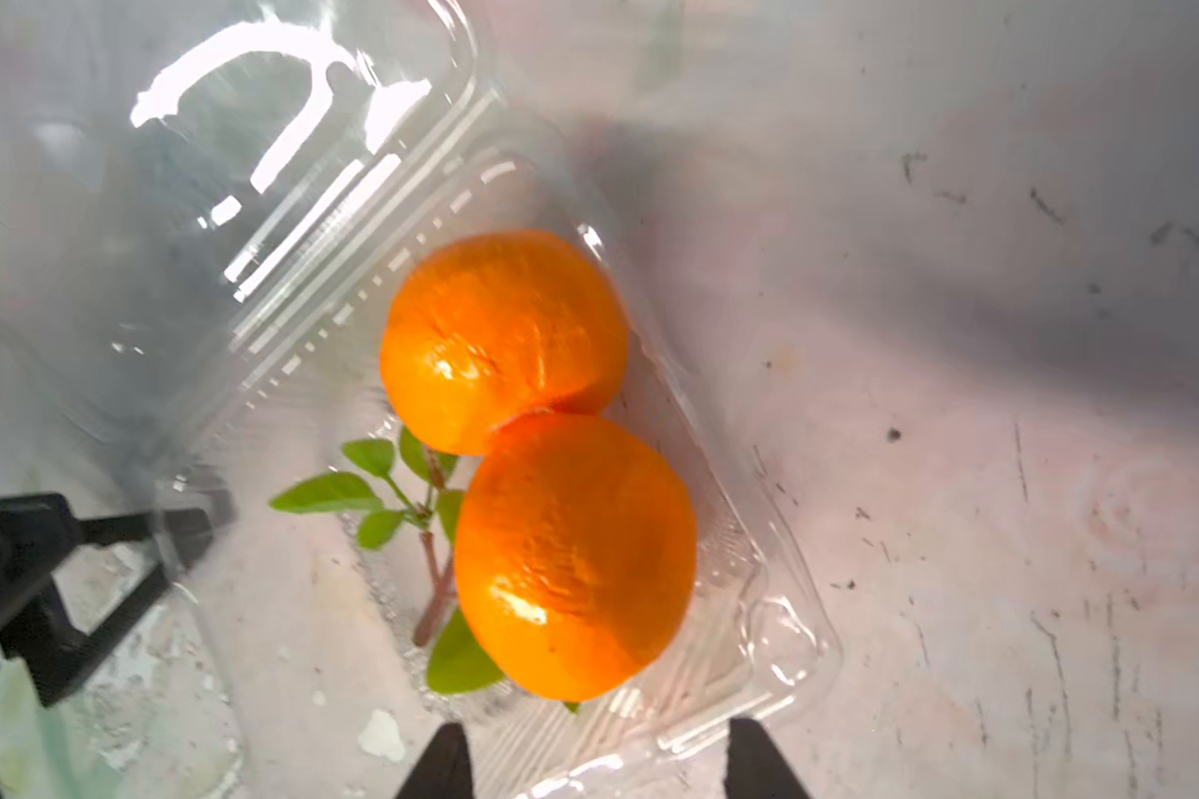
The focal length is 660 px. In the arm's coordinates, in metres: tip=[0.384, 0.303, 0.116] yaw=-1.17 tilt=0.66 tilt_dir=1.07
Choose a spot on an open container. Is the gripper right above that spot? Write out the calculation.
Open container: at (778, 640)
Where the gripper would land: (736, 578)
Offset right in the picture ~ 0.011 m
Offset up in the picture ~ -0.015 m
Picture right, in the arm's axes = (cos(yaw), sin(yaw)) = (cos(-1.17), sin(-1.17)) = (0.390, -0.921)
Picture up, in the arm's axes = (-sin(yaw), cos(yaw)) = (0.921, 0.390)
Move = offset right * picture right + offset up * picture up = 0.011 * (0.390, -0.921) + (-0.015) * (0.921, 0.390) = (-0.010, -0.016) m
Target = tip + move = (0.384, 0.303) + (-0.010, -0.016) = (0.374, 0.287) m
Length of the move = sqrt((-0.010)**2 + (-0.016)**2) = 0.019 m
Lined up (within 0.02 m)? 0.019 < 0.02, so yes
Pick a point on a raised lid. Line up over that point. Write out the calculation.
Raised lid: at (204, 73)
Where the gripper would land: (736, 578)
Offset right in the picture ~ -0.225 m
Offset up in the picture ~ 0.177 m
Picture right, in the arm's axes = (cos(yaw), sin(yaw)) = (cos(-1.17), sin(-1.17)) = (0.390, -0.921)
Picture up, in the arm's axes = (-sin(yaw), cos(yaw)) = (0.921, 0.390)
Move = offset right * picture right + offset up * picture up = -0.225 * (0.390, -0.921) + 0.177 * (0.921, 0.390) = (0.075, 0.276) m
Target = tip + move = (0.384, 0.303) + (0.075, 0.276) = (0.459, 0.579) m
Length of the move = sqrt(0.075**2 + 0.276**2) = 0.286 m
Lined up before the move (within 0.02 m)? 0.286 >= 0.02, so no
